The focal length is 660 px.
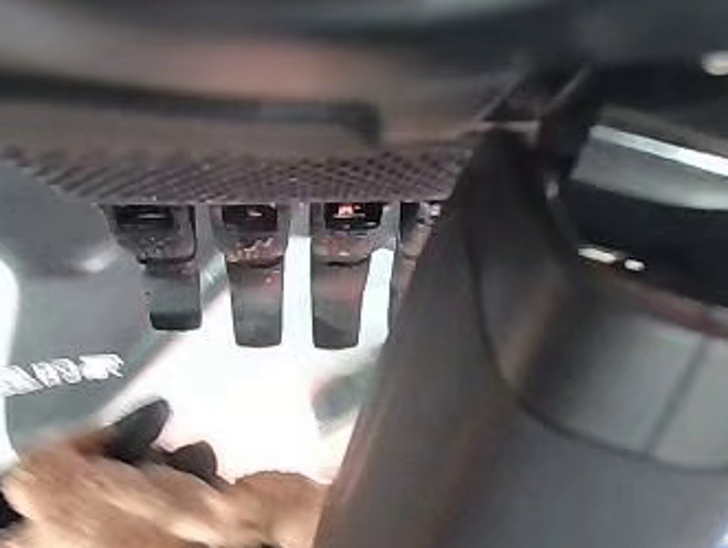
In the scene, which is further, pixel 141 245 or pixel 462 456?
pixel 141 245

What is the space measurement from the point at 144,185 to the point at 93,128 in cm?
1.8

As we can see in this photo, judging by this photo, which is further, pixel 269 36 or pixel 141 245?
pixel 141 245

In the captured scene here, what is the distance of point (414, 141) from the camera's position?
70 millimetres

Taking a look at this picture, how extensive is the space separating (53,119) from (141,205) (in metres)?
0.034

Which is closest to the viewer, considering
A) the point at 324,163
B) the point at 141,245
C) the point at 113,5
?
the point at 113,5

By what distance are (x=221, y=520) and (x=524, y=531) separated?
6.09 inches

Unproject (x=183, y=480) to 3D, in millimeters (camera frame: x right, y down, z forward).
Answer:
(-57, 65, 199)

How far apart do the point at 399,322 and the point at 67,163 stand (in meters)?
0.042

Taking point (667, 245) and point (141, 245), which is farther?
point (141, 245)

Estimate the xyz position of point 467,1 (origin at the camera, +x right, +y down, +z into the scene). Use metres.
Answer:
(0.007, -0.019, 0.052)

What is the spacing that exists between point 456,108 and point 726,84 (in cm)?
2.2

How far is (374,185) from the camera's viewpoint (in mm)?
81

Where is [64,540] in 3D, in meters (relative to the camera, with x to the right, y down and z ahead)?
(-0.085, 0.075, 0.174)

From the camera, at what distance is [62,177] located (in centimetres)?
7.7

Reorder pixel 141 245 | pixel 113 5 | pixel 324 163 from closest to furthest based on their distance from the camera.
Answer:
pixel 113 5
pixel 324 163
pixel 141 245

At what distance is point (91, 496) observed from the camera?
0.180m

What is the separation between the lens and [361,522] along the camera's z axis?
0.078 metres

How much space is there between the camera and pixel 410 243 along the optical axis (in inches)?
4.90

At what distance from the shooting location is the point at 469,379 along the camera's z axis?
6.4 centimetres

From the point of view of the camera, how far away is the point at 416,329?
74 mm

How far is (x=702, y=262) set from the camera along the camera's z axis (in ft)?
0.219

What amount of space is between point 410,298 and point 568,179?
0.074 feet
